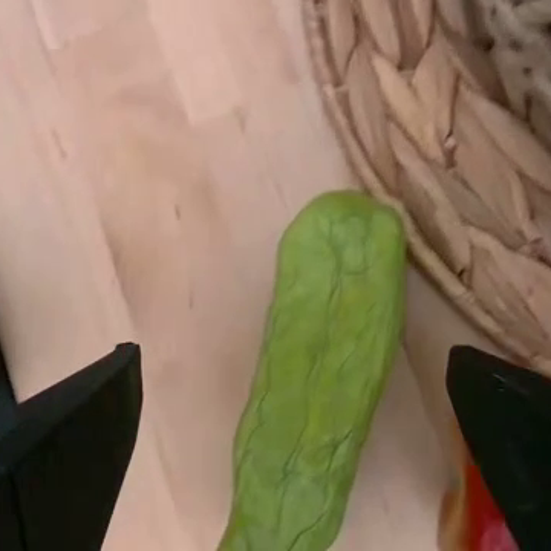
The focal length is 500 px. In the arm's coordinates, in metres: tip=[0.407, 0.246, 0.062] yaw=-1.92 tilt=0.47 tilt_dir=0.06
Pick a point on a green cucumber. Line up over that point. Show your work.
Green cucumber: pixel (337, 306)
Where the gripper would land: (317, 350)
Gap right in the picture ~ 0.006 m
Gap up in the picture ~ 0.013 m
Picture right, in the arm's axes = (cos(yaw), sin(yaw)) = (cos(-1.92), sin(-1.92)) = (-0.342, -0.940)
Picture up, in the arm's axes = (-sin(yaw), cos(yaw)) = (0.940, -0.342)
Move = gap right * picture right + gap up * picture up = 0.006 * (-0.342, -0.940) + 0.013 * (0.940, -0.342) = (0.010, -0.010) m
Goal = tip + move = (0.407, 0.246) + (0.010, -0.010) = (0.417, 0.236) m
Length of the move = sqrt(0.010**2 + (-0.010)**2) = 0.014 m
Already lined up (within 0.02 m)? 0.014 < 0.02, so yes
